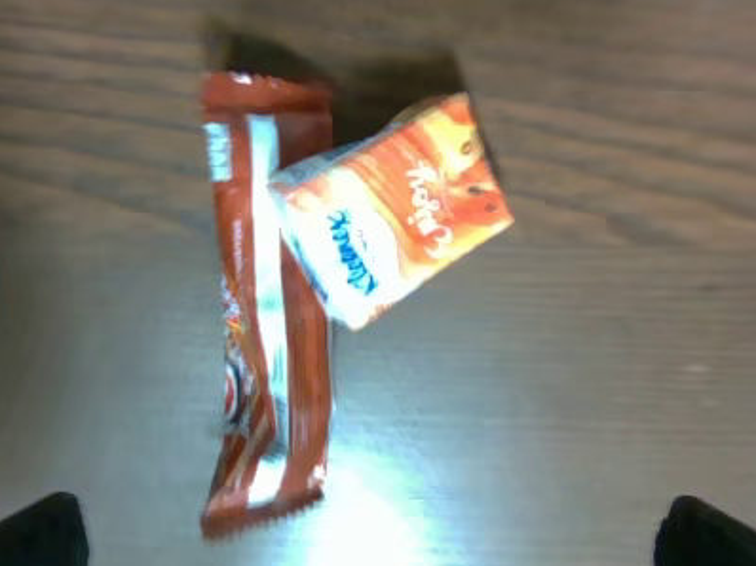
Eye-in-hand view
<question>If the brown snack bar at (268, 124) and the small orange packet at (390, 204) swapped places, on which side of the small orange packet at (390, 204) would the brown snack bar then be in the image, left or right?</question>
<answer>Right</answer>
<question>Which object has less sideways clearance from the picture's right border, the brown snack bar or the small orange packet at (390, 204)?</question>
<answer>The small orange packet</answer>
